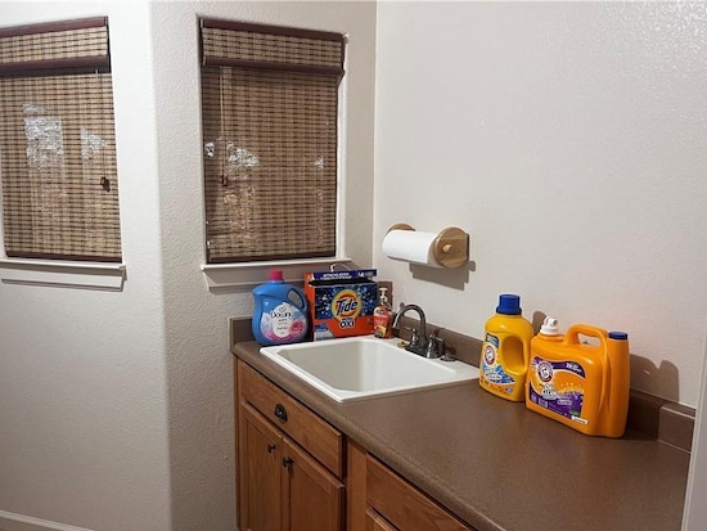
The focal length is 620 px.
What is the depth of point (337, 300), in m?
2.20
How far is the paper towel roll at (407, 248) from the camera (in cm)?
193.7
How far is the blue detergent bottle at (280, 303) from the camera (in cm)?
213.7
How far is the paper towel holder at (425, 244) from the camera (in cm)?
184.7
